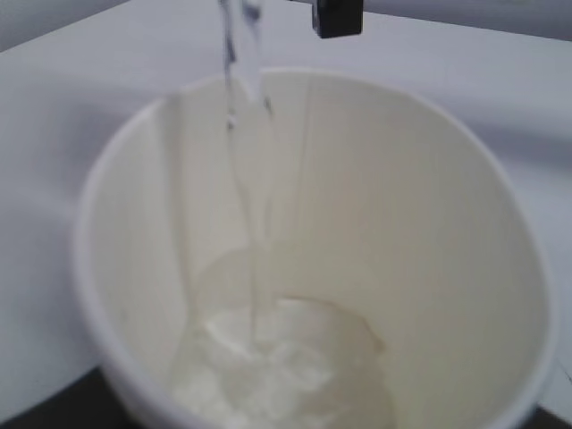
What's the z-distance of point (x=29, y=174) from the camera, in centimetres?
It's roughly 20.2 centimetres from the lens.
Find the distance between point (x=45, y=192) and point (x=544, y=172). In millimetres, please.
Just about 253 millimetres.
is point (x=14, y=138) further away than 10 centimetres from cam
yes
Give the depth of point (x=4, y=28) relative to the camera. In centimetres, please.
Point (x=4, y=28) sits about 34.2 centimetres away.
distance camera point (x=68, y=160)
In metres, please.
Roughly 0.212 metres.
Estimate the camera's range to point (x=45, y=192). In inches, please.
Point (x=45, y=192) sits about 7.6 inches away.
